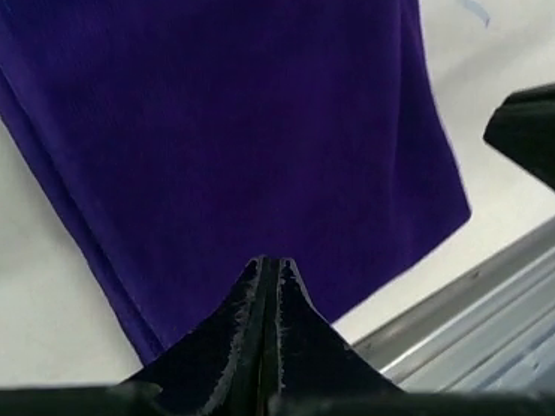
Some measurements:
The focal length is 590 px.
- Work out how far the surface at (468, 341) is from the surface at (350, 303). Answer in a sentence.
- Going straight from the surface at (468, 341) to the surface at (350, 303) covers 11.2 cm.
- Tell me how much more distant the surface at (454, 6) is than the surface at (24, 280). Answer in a sentence.
- In this image, the surface at (454, 6) is behind the surface at (24, 280) by roughly 4.8 cm.
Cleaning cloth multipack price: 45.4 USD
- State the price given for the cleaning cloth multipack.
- 45.4 USD
- What's the depth to the towel seen at (193, 29)? Tell me briefly.
- The depth of the towel seen at (193, 29) is 18.0 cm.
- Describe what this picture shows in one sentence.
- A dark purple cloth lies on a pale surface beside a metallic, ridged strip, with dark gripper parts at the edges of the view.
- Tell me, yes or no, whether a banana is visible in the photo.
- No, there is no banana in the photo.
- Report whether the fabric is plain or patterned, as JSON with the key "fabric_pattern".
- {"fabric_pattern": "plain"}
